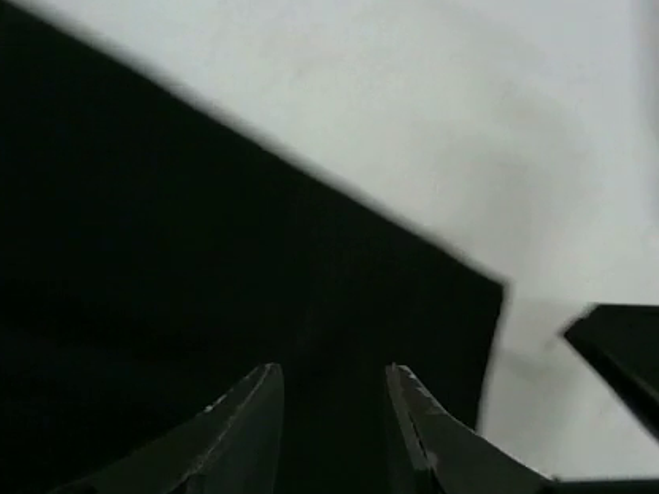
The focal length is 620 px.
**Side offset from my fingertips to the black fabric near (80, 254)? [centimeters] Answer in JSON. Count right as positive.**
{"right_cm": -7.9}

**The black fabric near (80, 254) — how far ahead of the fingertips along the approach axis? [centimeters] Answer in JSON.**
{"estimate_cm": 5.3}

